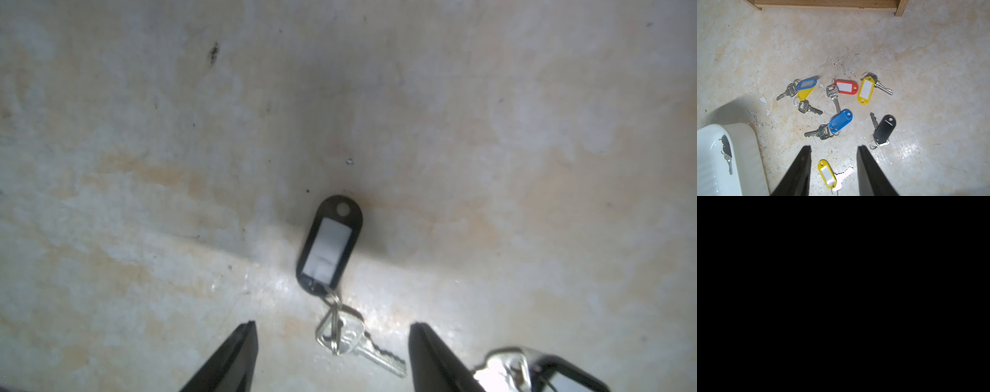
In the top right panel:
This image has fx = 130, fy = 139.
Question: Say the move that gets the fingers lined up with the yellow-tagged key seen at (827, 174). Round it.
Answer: left by 0 in, then down by 7 in

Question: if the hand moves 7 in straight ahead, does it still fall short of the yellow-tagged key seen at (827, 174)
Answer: no

